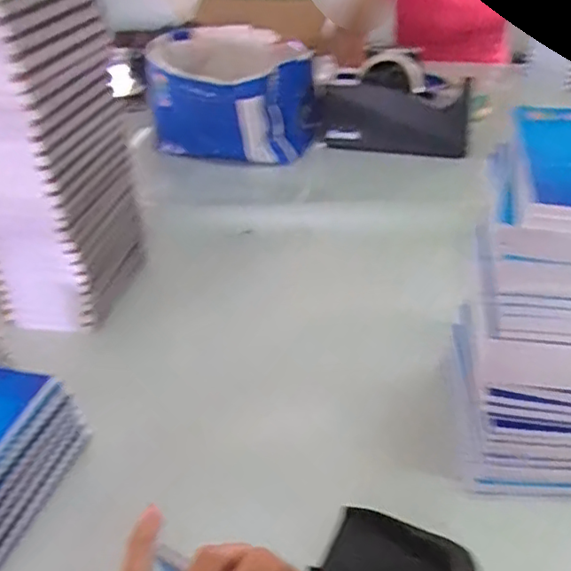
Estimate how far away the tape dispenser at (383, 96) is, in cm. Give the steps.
Opposite edges: (315, 102), (470, 102)
True size ~ 20.6 cm
Size in the image = 470 - 315 = 155 px
Focal length ~ 610 px
Depth = focal length * true size / size in the image = 610 * 20.6 / 155 = 81.1 cm
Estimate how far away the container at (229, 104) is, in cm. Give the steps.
Opposite edges: (147, 95), (314, 95)
True size ~ 23.0 cm
Size in the image = 314 - 147 = 167 px
Depth = focal length * true size / size in the image = 610 * 23.0 / 167 = 84.0 cm
